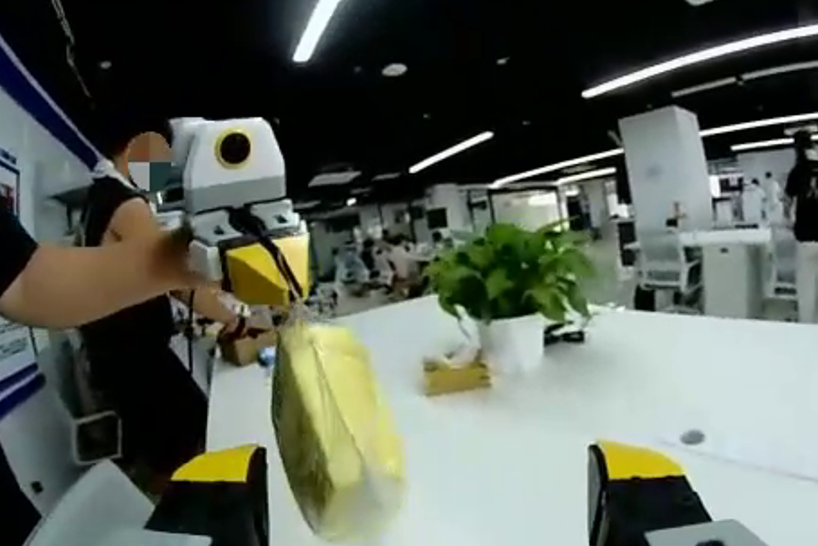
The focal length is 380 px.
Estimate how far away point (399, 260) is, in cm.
590.7
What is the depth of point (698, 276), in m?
2.651
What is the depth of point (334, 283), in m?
5.903
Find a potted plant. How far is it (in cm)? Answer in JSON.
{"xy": [518, 276], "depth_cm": 72.9}
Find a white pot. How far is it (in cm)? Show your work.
Location: (508, 343)
Opposite edges: (483, 351), (544, 341)
Size in the image = √((544 − 483)² + (351 − 341)²) = 62 px
Real size ≈ 13.3 cm
Depth = focal length × real size ÷ size in the image = 380 × 13.3 ÷ 62 = 81.5 cm
